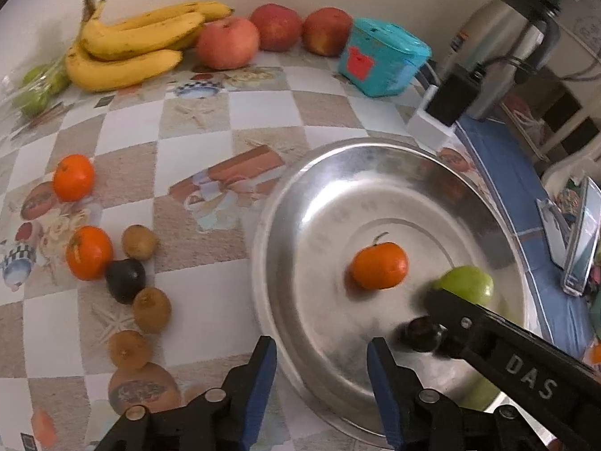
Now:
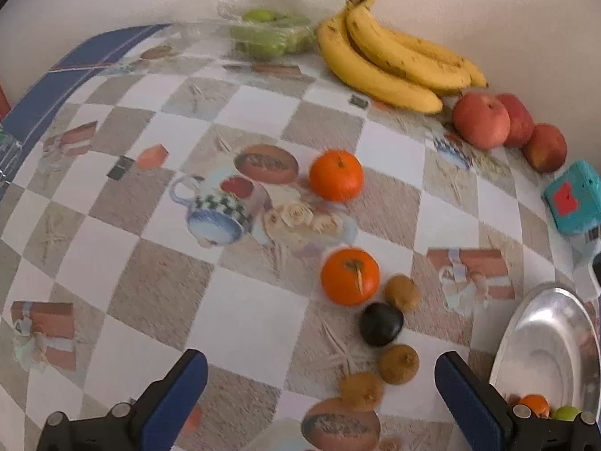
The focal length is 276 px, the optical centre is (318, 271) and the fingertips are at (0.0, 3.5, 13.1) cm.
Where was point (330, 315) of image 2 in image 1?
[93, 294]
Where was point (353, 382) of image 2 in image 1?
[110, 343]
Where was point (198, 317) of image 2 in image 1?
[25, 345]
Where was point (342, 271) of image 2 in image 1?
[70, 252]
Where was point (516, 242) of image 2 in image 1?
[291, 128]
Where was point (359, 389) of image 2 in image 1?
[113, 348]
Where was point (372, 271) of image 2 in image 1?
[96, 238]
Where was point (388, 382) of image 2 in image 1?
[146, 331]
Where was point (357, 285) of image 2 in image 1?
[76, 257]
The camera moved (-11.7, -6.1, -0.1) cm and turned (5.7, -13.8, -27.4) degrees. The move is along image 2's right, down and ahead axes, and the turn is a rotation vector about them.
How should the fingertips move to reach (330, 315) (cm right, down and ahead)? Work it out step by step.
Match in image 1: (93, 294)
Lens distortion: too large to triangulate
Estimated depth ≈ 17.5 cm
Right of the camera = (x − centre x) × depth / focal length = (330 − 318) × 17.5 / 276 = 0.8 cm
Down from the camera = (y − centre y) × depth / focal length = (315 − 271) × 17.5 / 276 = 2.8 cm
From the fingertips = (right, down, depth) − fingertips = (0.8, 2.8, 17.5) − (0.0, 3.5, 13.1) = (0.8, -0.7, 4.4) cm
Between the fingers? no
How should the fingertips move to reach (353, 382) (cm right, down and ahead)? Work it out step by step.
Match in image 1: (110, 343)
Lens distortion: too large to triangulate
Estimated depth ≈ 14.7 cm
Right of the camera ≈ 2.0 cm
Down from the camera ≈ 6.3 cm
From the fingertips = (right, down, depth) − fingertips = (2.0, 6.3, 14.7) − (0.0, 3.5, 13.1) = (2.0, 2.8, 1.6) cm
Between the fingers? no
